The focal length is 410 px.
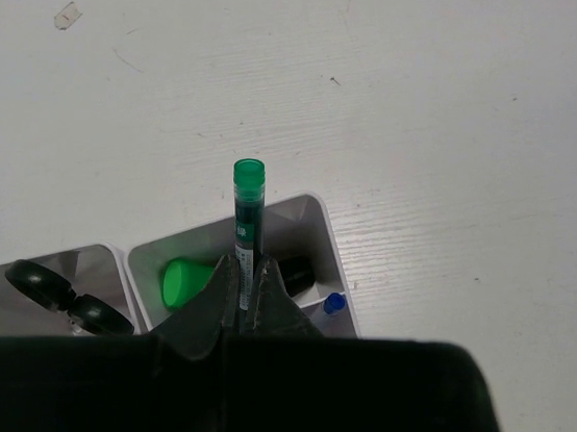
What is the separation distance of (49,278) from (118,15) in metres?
0.315

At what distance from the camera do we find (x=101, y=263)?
19.2 cm

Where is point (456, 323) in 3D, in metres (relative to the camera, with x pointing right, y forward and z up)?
(0.122, 0.303, -0.078)

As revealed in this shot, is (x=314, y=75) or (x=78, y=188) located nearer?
(x=78, y=188)

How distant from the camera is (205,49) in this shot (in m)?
0.372

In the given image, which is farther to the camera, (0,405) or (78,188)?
(78,188)

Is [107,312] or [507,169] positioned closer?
[107,312]

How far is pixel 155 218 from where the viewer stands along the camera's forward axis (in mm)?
328

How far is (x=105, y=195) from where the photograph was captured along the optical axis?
33.4 centimetres

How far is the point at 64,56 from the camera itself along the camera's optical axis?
373 mm

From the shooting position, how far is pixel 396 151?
0.341 m

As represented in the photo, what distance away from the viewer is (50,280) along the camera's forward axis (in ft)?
0.552

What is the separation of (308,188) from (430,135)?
111 mm

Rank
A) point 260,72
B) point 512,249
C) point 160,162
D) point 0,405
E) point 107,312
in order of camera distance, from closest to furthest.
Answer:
1. point 0,405
2. point 107,312
3. point 512,249
4. point 160,162
5. point 260,72

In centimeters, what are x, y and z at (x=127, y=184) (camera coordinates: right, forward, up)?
(-13.5, 33.6, 2.6)

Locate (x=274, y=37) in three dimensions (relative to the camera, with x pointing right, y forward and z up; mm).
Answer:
(-13, 373, 162)

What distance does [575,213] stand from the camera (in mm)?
324

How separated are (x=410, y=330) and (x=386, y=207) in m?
0.095

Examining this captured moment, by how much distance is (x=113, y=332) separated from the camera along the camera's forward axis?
17.7 cm

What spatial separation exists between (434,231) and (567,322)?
0.111 m

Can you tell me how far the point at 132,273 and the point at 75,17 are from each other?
0.325 metres

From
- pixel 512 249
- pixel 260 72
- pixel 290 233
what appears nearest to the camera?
pixel 290 233

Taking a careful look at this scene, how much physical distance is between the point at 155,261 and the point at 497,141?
0.287 meters
